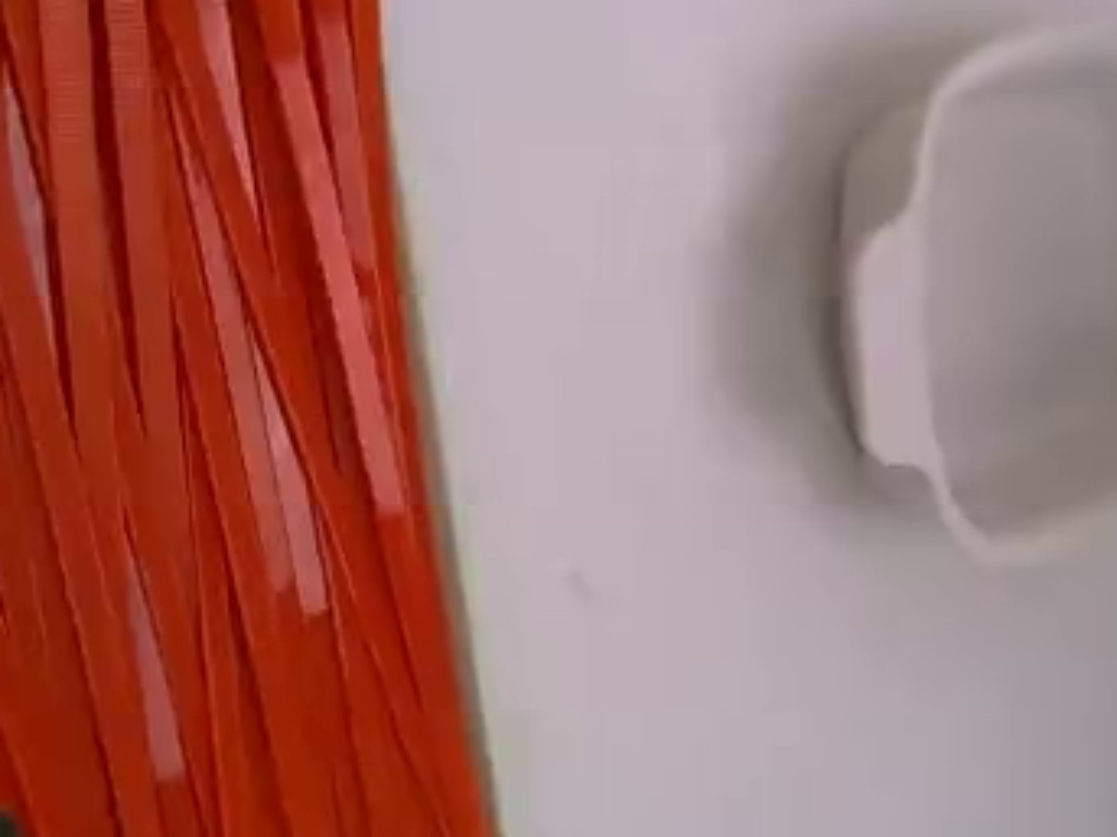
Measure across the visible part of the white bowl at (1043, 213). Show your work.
True size ≈ 14.6 cm
Edges: (1024, 37), (1070, 543)
Size in pixels = √((1070 - 1024)² + (543 - 37)²) = 508 px
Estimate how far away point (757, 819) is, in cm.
34.7
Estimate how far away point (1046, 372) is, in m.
0.432
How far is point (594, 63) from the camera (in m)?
0.288
